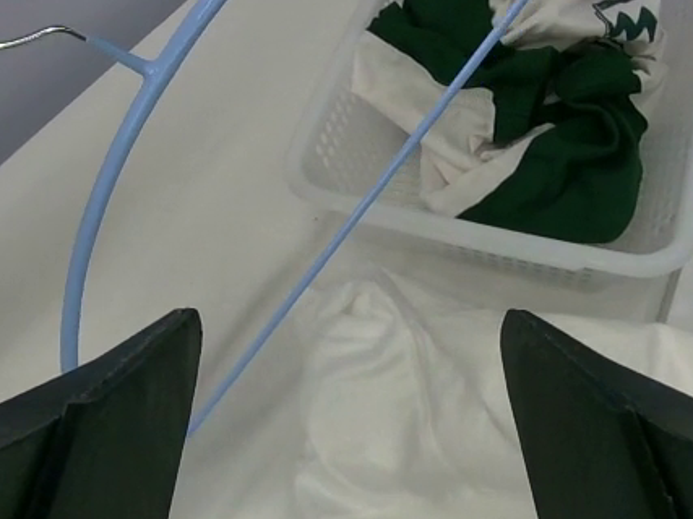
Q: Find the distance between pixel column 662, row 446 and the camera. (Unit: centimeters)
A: 7.4 centimeters
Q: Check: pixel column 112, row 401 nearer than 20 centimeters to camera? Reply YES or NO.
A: YES
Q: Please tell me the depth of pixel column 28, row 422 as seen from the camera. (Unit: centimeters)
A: 8.4 centimeters
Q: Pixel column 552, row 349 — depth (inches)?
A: 4.5 inches
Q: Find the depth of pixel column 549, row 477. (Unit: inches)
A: 4.6 inches
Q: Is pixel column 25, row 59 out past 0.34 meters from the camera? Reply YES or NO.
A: YES
